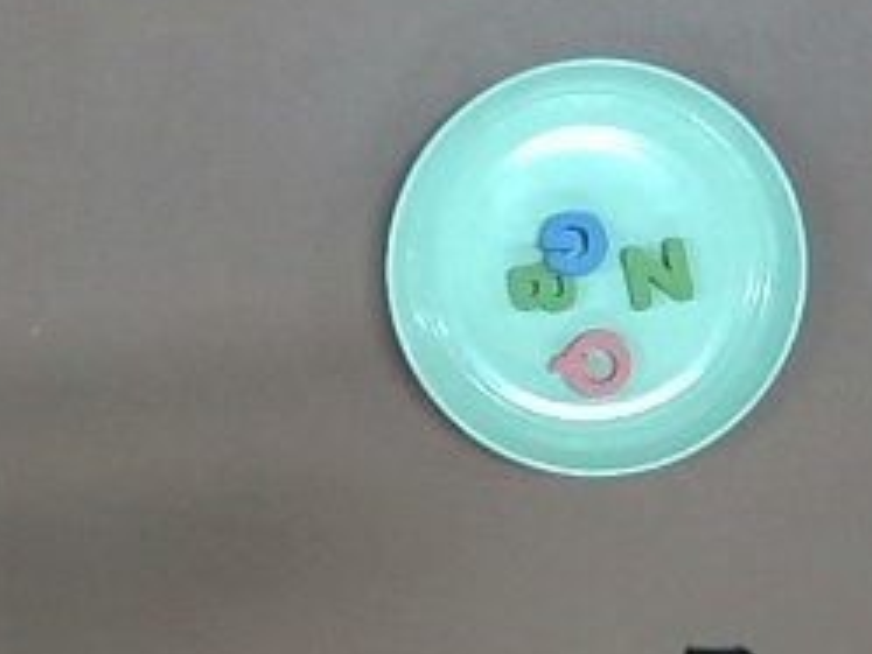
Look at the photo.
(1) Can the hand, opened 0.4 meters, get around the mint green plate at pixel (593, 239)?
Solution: yes
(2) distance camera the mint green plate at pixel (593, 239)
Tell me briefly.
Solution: 0.657 meters from the camera.
